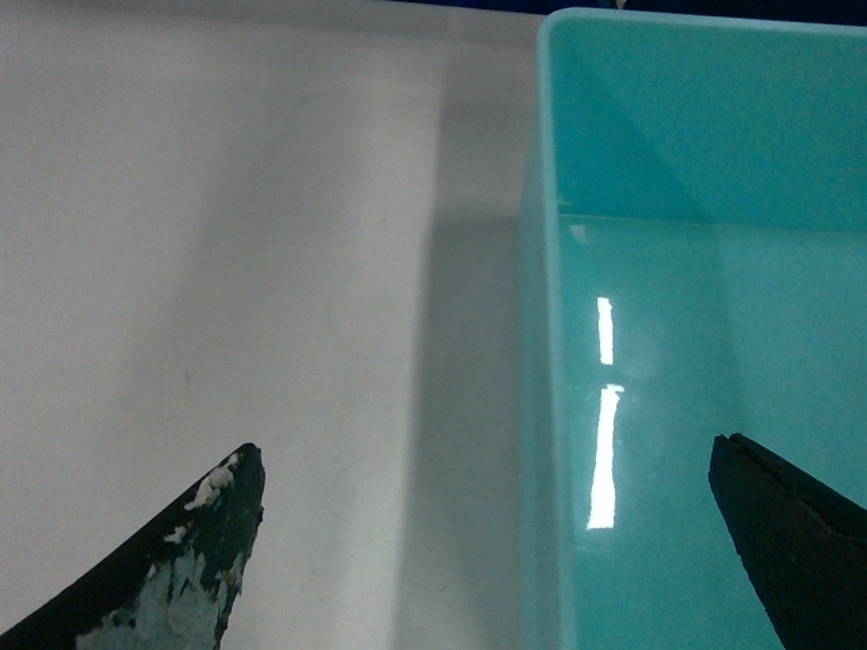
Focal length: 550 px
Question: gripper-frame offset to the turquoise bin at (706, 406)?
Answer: 4.1 in right, 2.8 in down, 4.2 in forward

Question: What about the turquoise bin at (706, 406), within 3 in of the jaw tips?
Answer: no

